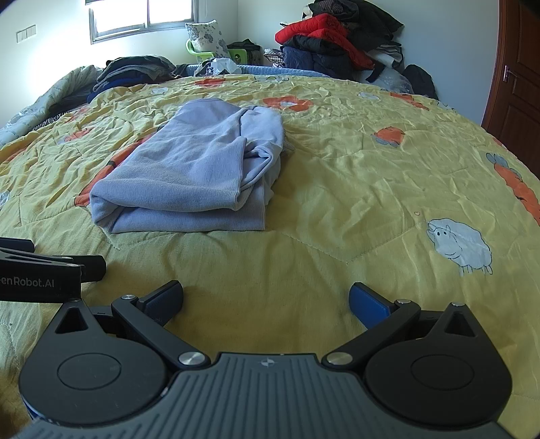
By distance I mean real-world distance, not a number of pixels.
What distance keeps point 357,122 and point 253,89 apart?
28.6 centimetres

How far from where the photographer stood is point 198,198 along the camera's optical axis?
156mm

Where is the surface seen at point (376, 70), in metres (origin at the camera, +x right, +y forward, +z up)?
(0.767, 1.379, 1.085)

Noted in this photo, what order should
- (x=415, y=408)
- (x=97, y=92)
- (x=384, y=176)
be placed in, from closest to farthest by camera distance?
1. (x=415, y=408)
2. (x=384, y=176)
3. (x=97, y=92)

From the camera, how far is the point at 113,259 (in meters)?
0.162

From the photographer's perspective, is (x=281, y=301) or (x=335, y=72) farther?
(x=335, y=72)

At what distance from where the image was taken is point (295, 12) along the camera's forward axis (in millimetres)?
1754

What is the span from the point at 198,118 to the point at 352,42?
157.8 cm

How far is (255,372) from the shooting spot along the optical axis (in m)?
0.052

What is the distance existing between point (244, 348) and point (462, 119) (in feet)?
2.621

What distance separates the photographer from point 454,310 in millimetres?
70

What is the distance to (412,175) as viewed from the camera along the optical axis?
0.251 m

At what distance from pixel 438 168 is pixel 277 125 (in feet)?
0.721

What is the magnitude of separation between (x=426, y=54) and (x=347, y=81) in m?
1.487

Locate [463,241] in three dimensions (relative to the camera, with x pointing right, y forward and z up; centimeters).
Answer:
(17.5, 17.3, -1.3)

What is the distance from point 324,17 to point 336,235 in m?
1.669

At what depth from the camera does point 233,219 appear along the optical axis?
0.176 m

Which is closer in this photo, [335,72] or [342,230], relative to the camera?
[342,230]

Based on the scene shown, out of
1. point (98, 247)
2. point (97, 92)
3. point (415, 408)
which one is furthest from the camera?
point (97, 92)

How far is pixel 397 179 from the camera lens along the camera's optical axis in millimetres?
241

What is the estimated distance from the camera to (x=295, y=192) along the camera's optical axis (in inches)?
8.43

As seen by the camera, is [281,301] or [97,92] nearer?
[281,301]

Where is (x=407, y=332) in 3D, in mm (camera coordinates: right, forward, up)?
(50, 73, -37)
